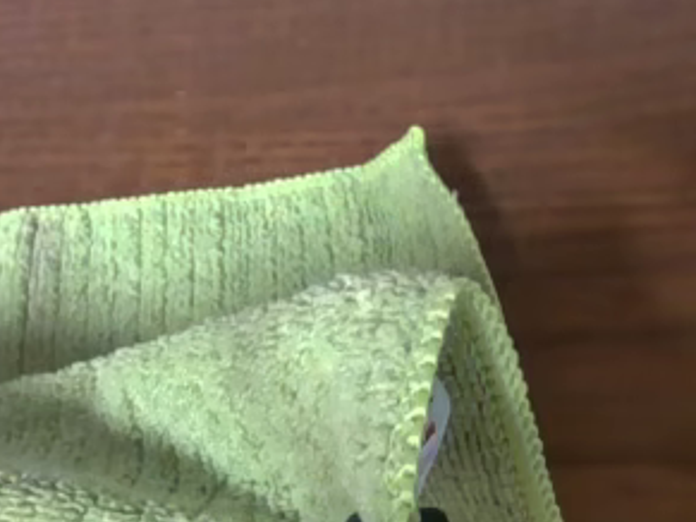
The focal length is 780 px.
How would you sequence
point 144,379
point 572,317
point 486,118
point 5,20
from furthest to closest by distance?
point 5,20 > point 486,118 > point 572,317 > point 144,379

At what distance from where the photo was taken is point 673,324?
186 mm

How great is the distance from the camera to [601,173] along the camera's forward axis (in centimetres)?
20.6

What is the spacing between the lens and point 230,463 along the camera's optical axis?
153 mm

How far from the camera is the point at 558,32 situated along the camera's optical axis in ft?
0.747

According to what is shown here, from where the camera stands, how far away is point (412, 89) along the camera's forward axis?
8.92 inches

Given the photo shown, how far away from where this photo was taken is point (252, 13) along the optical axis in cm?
24.8

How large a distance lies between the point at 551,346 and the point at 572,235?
1.22 inches

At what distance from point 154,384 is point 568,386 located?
0.314ft

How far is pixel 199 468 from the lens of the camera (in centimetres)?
15.6

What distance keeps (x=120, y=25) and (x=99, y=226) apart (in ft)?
0.243

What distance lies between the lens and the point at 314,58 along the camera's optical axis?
0.237m

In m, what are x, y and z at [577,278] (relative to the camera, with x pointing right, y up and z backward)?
(0.059, -0.005, -0.195)

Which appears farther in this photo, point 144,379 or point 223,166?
point 223,166

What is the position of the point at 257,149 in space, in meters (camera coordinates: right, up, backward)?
(-0.025, 0.032, -0.226)

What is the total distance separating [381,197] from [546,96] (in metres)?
0.057

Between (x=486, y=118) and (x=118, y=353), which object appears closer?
(x=118, y=353)

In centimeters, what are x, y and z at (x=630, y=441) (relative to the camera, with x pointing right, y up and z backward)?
(6.6, -4.2, -17.6)

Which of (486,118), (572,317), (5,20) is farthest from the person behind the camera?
(5,20)

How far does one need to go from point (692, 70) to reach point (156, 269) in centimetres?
15.9

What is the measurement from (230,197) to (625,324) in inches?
4.33

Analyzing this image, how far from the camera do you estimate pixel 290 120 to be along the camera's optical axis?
0.749 ft
